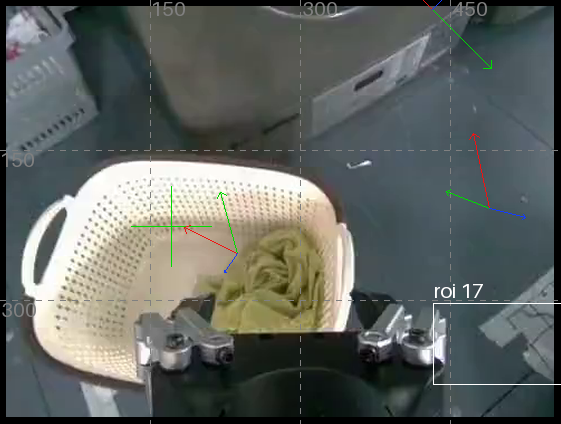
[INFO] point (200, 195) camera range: 56.5 centimetres
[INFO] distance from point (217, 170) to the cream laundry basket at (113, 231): 20.8 centimetres
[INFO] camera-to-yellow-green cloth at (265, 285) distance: 54.1 centimetres
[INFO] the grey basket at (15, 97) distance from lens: 62.0 centimetres
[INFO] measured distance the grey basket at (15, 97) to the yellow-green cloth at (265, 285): 53.6 centimetres
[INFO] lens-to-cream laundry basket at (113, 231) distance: 57.2 centimetres
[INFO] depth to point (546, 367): 57.4 centimetres
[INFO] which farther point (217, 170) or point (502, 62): point (502, 62)
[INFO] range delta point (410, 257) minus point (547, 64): -16.9 centimetres
